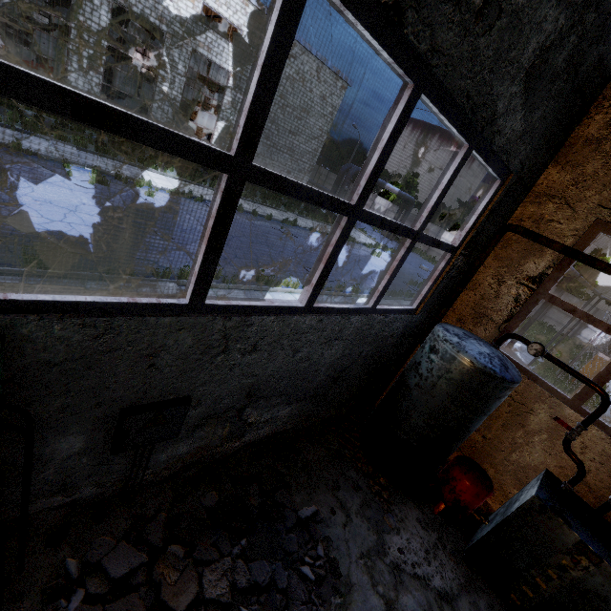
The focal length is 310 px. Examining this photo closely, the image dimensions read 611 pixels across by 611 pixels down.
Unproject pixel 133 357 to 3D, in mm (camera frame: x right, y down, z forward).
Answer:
(-1388, 419, 2461)

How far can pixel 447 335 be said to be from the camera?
4.74 meters

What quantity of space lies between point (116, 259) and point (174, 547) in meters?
6.91

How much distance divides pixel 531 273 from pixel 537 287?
0.25m

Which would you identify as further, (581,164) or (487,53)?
(581,164)

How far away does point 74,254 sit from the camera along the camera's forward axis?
732 cm

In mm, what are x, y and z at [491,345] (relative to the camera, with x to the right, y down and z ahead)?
(3079, 657, 5066)

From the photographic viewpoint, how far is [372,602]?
12.1 ft

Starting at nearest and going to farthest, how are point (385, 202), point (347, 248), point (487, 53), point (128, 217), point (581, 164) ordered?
point (487, 53), point (581, 164), point (128, 217), point (347, 248), point (385, 202)

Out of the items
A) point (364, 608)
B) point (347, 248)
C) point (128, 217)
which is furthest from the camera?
point (347, 248)

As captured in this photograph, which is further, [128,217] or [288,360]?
[128,217]

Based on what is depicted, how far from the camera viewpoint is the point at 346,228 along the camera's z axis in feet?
10.1

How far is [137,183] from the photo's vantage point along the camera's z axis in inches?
534

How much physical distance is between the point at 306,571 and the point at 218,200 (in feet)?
14.0

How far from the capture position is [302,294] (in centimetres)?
345

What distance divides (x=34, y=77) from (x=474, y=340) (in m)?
5.42

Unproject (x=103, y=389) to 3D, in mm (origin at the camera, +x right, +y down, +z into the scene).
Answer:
(-1636, 677, 2475)

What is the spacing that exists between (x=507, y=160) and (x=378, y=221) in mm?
2256

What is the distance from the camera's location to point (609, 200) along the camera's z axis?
438 cm

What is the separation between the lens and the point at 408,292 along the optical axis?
17016 mm

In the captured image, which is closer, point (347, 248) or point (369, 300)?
point (369, 300)

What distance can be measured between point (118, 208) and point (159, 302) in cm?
1051

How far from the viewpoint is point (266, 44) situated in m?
1.79
